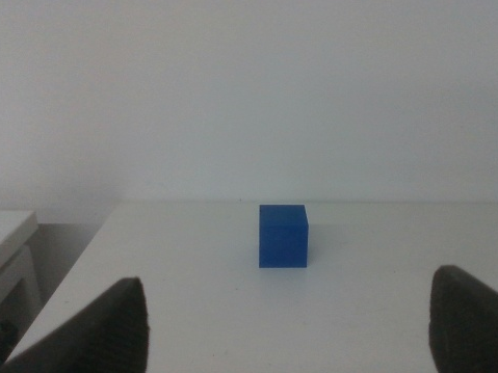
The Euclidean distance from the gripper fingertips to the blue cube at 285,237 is 14.2 inches.
